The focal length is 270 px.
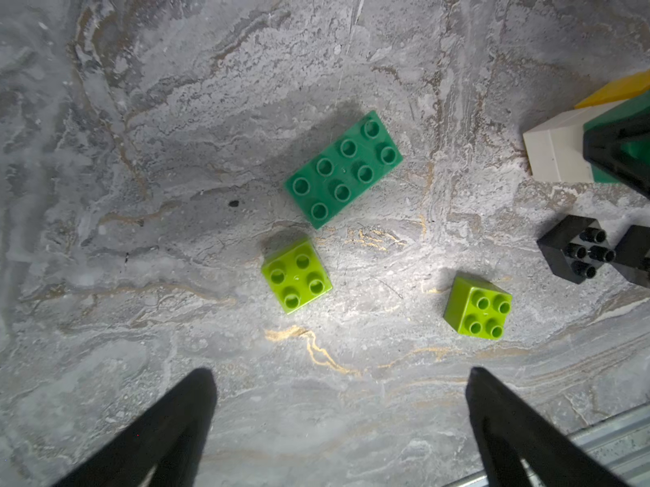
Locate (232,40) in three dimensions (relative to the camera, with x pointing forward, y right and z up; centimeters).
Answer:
(14.7, -4.9, 10.2)

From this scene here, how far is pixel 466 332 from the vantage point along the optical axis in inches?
6.86

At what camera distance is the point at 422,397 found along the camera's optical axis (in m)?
0.204

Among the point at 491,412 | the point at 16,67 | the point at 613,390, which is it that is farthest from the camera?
the point at 613,390

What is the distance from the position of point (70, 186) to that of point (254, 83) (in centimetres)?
11.2

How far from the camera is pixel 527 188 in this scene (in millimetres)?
177

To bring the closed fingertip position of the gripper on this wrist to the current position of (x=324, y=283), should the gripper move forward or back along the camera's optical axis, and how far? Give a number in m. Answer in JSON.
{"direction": "forward", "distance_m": 0.058}

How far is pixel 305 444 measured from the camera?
0.668ft

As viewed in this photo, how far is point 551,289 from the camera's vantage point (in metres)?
0.195

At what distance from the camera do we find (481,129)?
16.7cm

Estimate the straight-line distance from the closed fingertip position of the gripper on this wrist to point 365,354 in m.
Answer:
0.102

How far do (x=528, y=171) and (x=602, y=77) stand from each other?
0.073 m

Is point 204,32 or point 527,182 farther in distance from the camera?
point 527,182

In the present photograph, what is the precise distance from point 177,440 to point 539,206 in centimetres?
22.8

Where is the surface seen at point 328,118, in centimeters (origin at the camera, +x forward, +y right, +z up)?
(15.9, 0.3, 6.9)

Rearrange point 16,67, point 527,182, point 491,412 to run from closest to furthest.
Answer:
point 491,412, point 16,67, point 527,182

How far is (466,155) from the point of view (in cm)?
16.9

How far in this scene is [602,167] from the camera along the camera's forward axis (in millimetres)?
135

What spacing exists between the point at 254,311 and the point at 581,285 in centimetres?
24.0

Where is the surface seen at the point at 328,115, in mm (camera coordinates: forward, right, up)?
(158, 3, 70)

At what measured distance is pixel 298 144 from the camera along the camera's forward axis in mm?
160

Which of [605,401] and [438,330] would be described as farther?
[605,401]

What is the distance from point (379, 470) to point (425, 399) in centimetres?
6.4

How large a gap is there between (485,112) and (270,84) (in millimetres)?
132

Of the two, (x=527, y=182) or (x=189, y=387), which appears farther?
(x=527, y=182)

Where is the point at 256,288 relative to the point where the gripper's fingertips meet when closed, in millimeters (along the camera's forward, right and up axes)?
(80, -48, 21)

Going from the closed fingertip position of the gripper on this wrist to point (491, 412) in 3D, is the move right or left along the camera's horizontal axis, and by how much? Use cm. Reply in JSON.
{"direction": "right", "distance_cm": 4.5}
